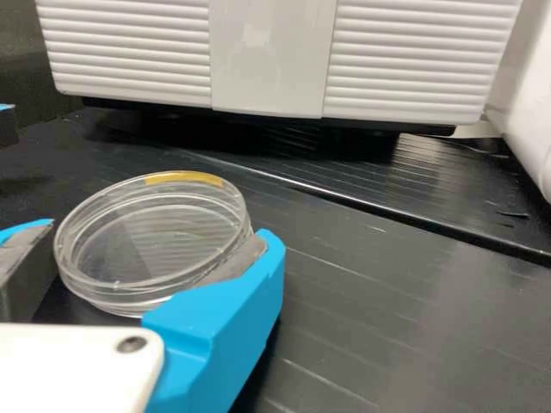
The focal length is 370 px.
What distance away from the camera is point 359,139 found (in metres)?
0.35

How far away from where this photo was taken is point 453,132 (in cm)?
29.7

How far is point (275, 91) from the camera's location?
0.27 metres

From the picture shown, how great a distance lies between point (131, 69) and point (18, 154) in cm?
10.8

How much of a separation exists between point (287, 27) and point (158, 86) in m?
0.10

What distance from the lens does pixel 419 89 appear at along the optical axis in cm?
27.3

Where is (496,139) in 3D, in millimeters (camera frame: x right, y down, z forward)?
(213, -64, 368)

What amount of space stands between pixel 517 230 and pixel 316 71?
0.17 metres

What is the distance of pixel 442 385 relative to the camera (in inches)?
5.80

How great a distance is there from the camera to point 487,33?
0.831 ft

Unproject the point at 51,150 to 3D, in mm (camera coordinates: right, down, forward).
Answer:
(-175, -43, 294)

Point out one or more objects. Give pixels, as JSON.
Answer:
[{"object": "yellow strip", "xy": [182, 178]}]

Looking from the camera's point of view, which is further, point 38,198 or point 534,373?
point 38,198

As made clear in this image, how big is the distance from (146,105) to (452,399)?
0.27 m

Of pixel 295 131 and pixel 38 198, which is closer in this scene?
pixel 38 198

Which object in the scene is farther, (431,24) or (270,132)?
(270,132)

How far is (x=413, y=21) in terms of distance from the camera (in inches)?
9.83

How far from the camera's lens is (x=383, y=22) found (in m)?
0.25
